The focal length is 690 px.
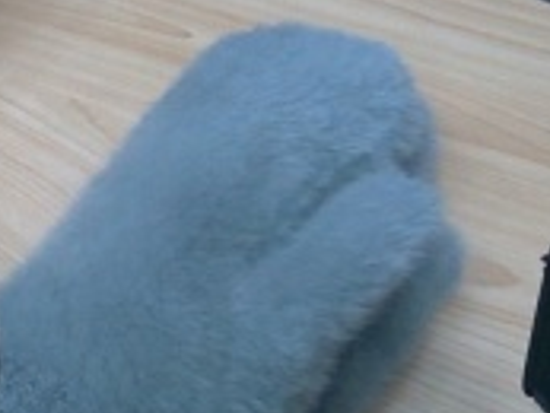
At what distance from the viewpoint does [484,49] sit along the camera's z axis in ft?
1.004

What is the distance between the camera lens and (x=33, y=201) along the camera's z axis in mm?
265

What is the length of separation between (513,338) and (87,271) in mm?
135

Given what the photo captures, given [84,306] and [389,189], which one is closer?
[84,306]

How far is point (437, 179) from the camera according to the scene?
265 mm

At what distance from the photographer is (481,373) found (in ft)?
0.717

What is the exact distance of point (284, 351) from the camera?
169 mm

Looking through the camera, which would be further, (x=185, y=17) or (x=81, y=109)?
(x=185, y=17)

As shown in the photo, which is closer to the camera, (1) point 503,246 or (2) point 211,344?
(2) point 211,344

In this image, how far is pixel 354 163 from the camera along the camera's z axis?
0.205 m

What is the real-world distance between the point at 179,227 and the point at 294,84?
62 mm

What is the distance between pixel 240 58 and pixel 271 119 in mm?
32

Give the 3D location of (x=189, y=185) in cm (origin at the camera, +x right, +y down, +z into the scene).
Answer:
(-2.5, -0.6, 19.6)

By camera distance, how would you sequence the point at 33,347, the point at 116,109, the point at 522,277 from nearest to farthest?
1. the point at 33,347
2. the point at 522,277
3. the point at 116,109

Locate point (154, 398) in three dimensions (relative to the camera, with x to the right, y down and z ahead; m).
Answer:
(-0.028, 0.044, 0.155)

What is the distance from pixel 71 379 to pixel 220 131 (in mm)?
87

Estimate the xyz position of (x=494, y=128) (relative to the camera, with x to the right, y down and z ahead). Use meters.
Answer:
(0.083, -0.029, 0.279)

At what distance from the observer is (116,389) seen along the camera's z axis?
0.511 feet

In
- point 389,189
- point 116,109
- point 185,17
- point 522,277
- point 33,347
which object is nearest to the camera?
point 33,347

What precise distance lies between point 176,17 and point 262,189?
6.43 inches

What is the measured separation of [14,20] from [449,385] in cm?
26.2

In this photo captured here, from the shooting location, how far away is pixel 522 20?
316mm

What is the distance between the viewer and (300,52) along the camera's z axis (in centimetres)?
22.9
